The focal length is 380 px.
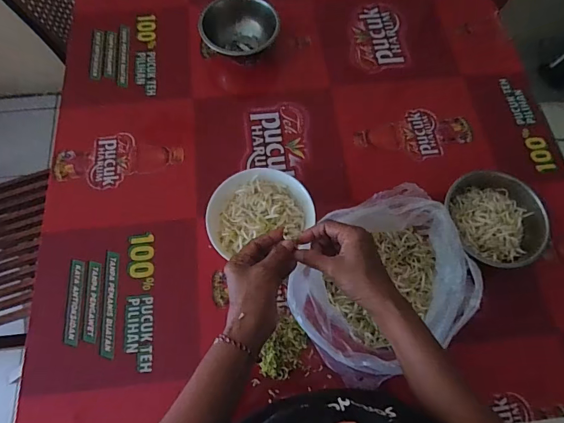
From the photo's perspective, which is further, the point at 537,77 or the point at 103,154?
the point at 537,77

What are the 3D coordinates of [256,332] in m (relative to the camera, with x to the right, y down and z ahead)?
(-0.025, 0.115, 0.364)

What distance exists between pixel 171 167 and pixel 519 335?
0.554 meters

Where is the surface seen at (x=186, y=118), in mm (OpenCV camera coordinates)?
(-159, -154, 635)

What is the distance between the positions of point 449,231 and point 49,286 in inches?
20.91

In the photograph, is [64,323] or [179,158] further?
[179,158]

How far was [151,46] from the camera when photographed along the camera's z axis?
0.697 meters

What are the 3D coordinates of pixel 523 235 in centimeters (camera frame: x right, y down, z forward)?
(33.7, 3.3, 53.3)

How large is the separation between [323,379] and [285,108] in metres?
0.421

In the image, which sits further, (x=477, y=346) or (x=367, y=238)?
(x=477, y=346)

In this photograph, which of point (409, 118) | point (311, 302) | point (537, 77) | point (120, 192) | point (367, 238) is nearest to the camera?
point (367, 238)

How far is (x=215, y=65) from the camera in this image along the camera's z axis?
691mm

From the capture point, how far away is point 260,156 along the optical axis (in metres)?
0.609

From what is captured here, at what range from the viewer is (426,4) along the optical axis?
74.4 cm

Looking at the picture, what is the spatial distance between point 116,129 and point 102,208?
142 mm

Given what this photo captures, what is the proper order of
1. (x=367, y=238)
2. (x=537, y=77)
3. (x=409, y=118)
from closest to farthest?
1. (x=367, y=238)
2. (x=409, y=118)
3. (x=537, y=77)

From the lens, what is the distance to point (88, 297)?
1.692 ft

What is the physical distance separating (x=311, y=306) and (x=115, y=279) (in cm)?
27.3

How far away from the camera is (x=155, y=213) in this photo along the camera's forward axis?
564 mm

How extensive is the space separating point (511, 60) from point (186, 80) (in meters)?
0.575

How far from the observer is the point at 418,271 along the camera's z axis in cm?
52.5

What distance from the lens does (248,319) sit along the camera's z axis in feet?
1.195

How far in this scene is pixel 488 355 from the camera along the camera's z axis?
1.711 feet
